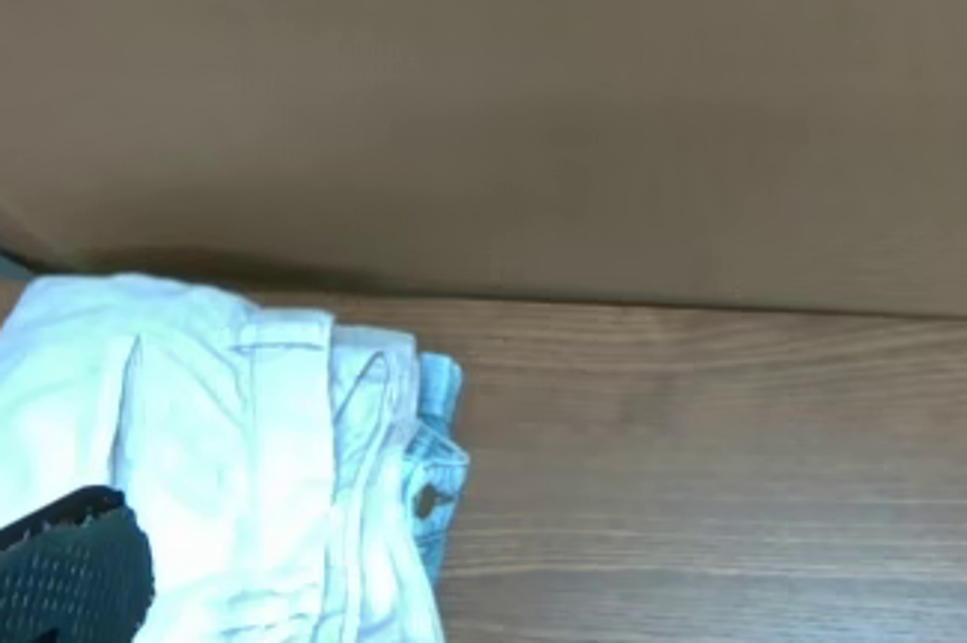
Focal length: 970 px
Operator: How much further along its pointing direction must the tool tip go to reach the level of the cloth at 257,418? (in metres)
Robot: 0.314 m
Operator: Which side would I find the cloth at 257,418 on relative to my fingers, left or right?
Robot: Left
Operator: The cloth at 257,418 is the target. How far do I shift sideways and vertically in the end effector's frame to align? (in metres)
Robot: Left 0.173 m; down 0.238 m
